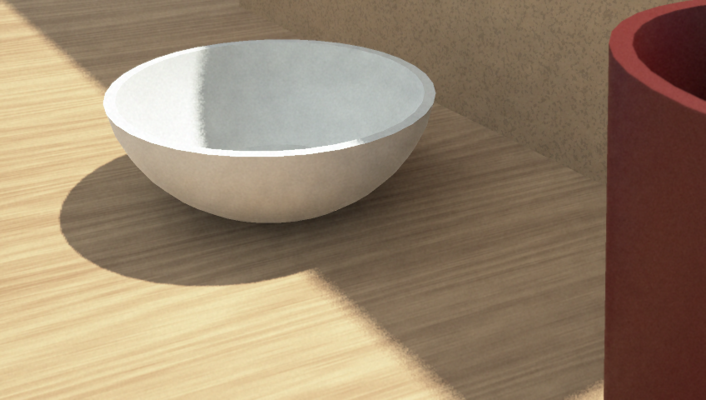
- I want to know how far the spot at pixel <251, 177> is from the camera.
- Around 19.6 cm
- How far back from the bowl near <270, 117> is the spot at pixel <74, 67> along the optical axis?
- Around 7.3 cm
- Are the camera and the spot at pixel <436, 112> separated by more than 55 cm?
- Nope
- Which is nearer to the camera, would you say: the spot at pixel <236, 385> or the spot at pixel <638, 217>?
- The spot at pixel <638, 217>
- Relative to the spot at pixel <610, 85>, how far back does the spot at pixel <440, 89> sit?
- Around 19.3 cm
